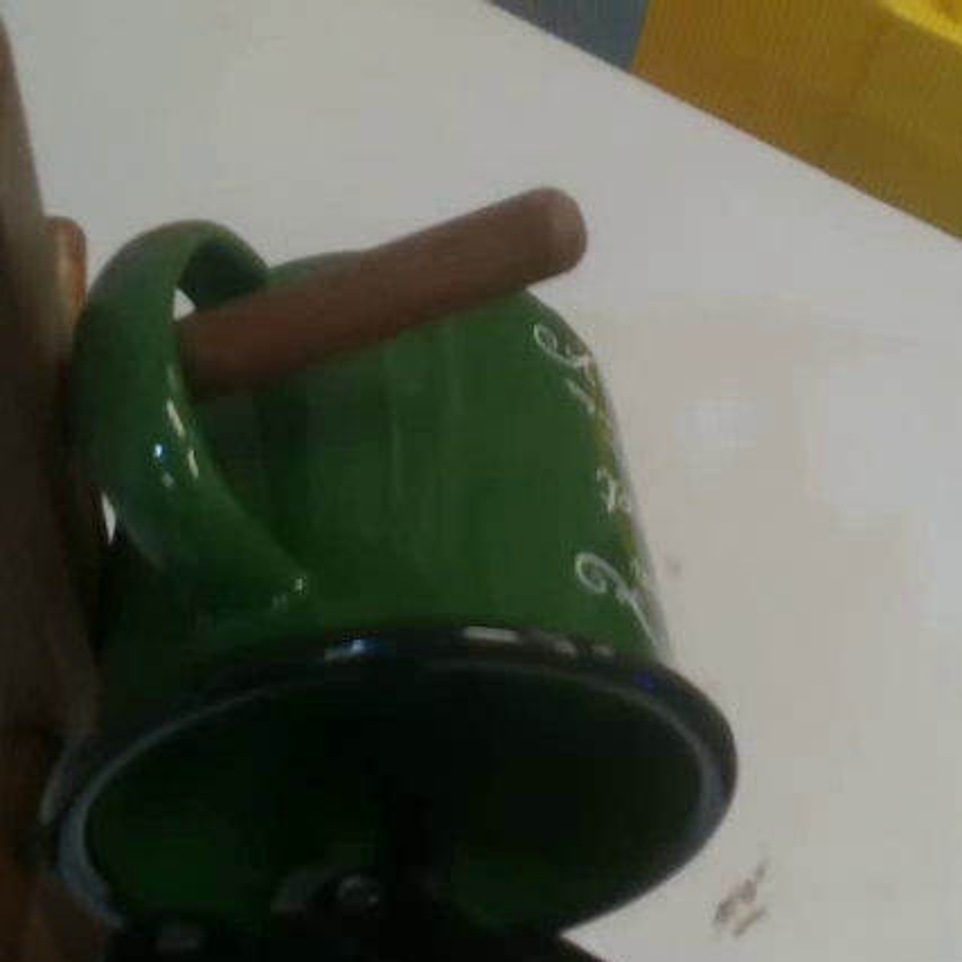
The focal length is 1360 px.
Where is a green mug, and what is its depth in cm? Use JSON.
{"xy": [381, 636], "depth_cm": 15.1}
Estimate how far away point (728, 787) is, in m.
0.184
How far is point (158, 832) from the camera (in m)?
0.194
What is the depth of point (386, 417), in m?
0.174
